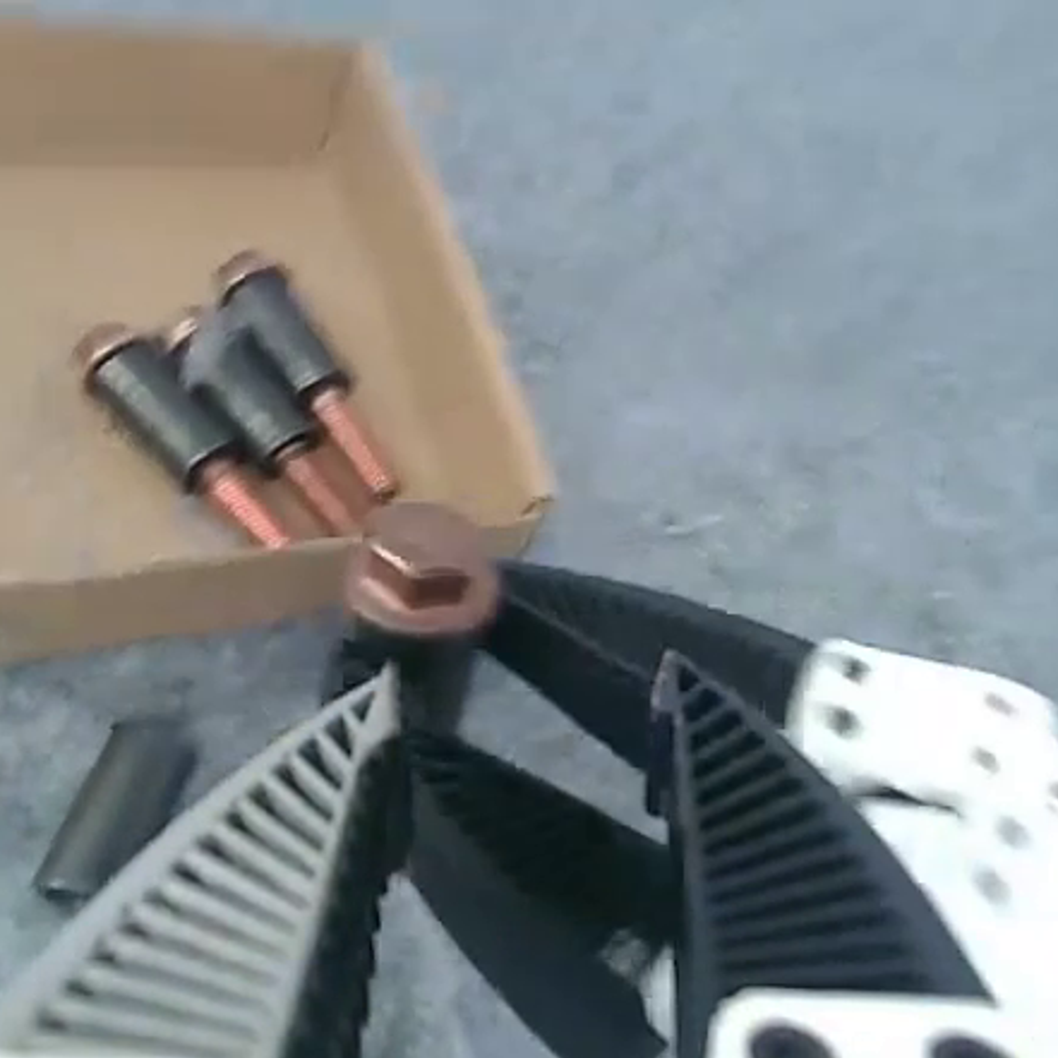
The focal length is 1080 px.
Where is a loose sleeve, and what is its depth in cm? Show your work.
Location: (116, 807)
Endpoints: (71, 906), (172, 715)
Apparent size = √((172 − 71)² + (906 − 715)²) = 216 px
Real size ≈ 4.1 cm
Depth = focal length × real size ÷ apparent size = 1080 × 4.1 ÷ 216 = 20.5 cm
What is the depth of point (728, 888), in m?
0.09
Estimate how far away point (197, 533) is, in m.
0.24
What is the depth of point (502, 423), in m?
0.24
